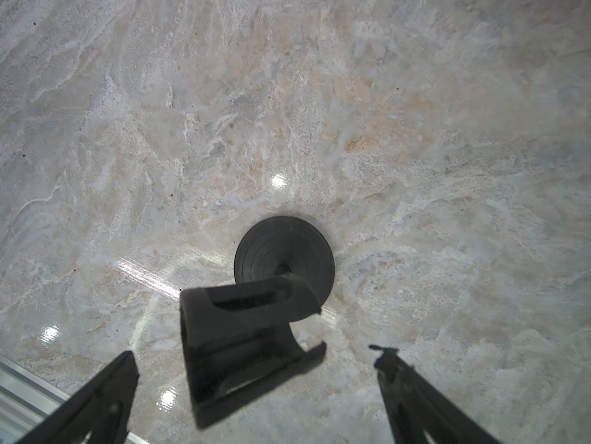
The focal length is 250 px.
The image puts pixel (214, 231) at a depth of 11.3 inches.
Comparing pixel (117, 358) with pixel (37, 159), the object at greater depth is pixel (37, 159).
From the viewpoint of this photo, pixel (104, 37) is 10.4 inches away.
As far as I can tell, pixel (54, 96) is 10.4 inches from the camera.
The distance from the camera to pixel (76, 60) comes out to 10.4 inches.
From the lens, pixel (149, 231) is about 11.1 inches away.
